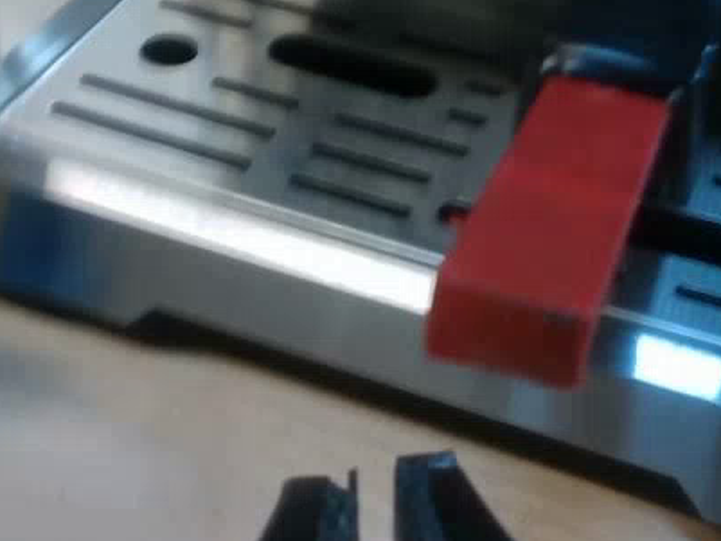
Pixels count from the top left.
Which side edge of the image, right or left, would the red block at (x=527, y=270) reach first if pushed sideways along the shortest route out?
right
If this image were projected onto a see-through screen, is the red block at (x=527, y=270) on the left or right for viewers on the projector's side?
right
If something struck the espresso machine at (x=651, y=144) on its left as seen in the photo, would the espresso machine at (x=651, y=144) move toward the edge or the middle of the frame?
the edge
